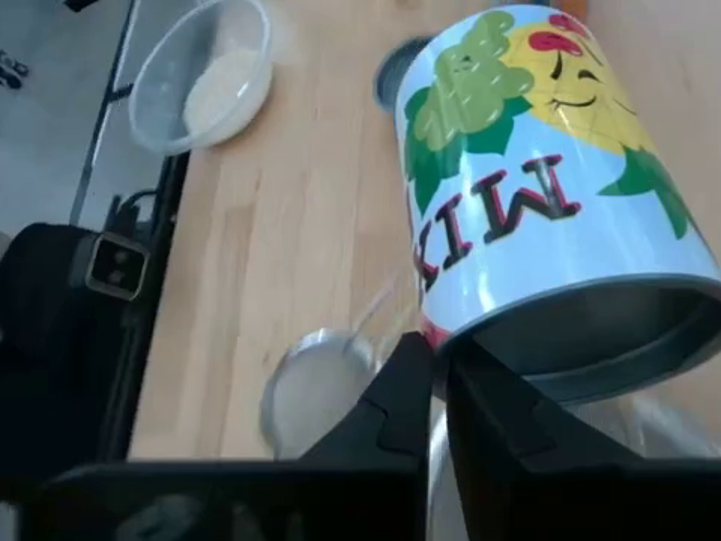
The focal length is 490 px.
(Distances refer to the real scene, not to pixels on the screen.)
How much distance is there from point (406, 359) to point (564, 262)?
0.032 metres

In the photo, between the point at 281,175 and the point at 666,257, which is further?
the point at 281,175

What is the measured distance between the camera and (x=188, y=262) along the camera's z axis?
16.32 inches

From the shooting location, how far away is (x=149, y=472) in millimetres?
34

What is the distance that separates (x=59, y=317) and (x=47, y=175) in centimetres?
220.5

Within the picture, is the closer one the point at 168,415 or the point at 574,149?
the point at 574,149

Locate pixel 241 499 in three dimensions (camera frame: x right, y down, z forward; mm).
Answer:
(-8, 16, 34)

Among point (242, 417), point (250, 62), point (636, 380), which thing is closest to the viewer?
point (636, 380)

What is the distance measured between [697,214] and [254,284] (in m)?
0.287

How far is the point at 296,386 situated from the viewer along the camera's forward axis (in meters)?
0.274

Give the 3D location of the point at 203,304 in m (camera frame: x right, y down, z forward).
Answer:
(-0.122, 0.026, 0.389)

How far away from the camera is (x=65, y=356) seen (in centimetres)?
47.0

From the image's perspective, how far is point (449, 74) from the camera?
113 millimetres

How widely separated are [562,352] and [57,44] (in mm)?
3224

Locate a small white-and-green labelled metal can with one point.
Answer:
[558, 196]

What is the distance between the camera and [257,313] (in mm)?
359

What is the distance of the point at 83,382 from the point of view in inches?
17.24

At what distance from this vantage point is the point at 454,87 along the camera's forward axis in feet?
0.362
